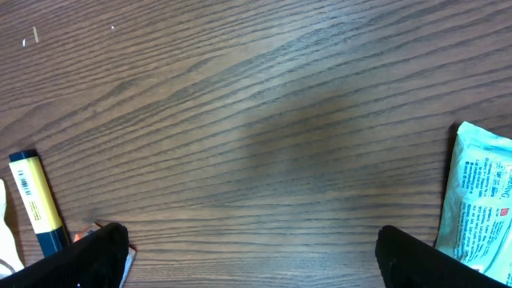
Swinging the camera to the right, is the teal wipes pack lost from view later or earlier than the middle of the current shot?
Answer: Later.
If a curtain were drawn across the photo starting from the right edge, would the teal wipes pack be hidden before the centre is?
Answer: Yes.
